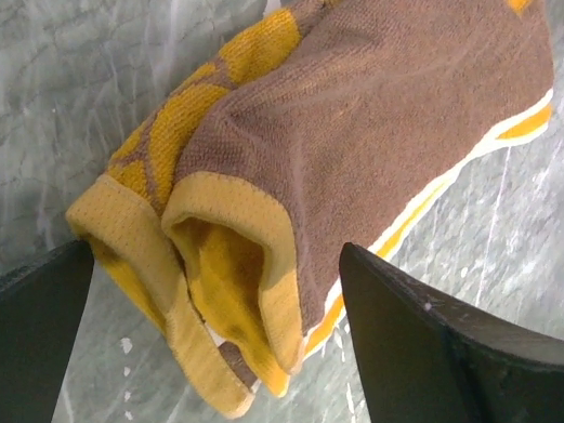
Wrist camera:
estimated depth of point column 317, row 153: 18.5 centimeters
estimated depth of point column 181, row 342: 15.9 centimeters
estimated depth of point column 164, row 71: 15.1 centimeters
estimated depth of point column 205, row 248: 14.5 centimeters
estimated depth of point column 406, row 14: 17.1 centimeters
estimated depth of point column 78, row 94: 13.4 centimeters
